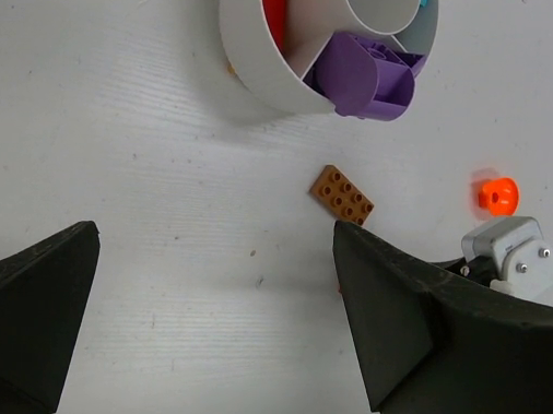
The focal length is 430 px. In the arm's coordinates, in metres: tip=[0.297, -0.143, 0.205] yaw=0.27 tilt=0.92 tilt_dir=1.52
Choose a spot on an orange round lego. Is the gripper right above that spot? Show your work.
Orange round lego: pixel (499, 194)
Spot straight below the gripper: (125, 198)
Error right in the image ≈ 0.401 m
Error up in the image ≈ -0.008 m
Image right, in the arm's axes = (cos(yaw), sin(yaw)) = (cos(0.27), sin(0.27)) = (0.964, 0.267)
Image up, in the arm's axes = (-sin(yaw), cos(yaw)) = (-0.267, 0.964)
Move = error right * image right + error up * image up = 0.401 * (0.964, 0.267) + (-0.008) * (-0.267, 0.964) = (0.389, 0.099) m
New position = tip + move = (0.297, -0.143) + (0.389, 0.099) = (0.686, -0.044) m
Distance to move = sqrt(0.389^2 + 0.099^2) = 0.401 m
Lined up (within 0.02 m)? 0.401 >= 0.02, so no
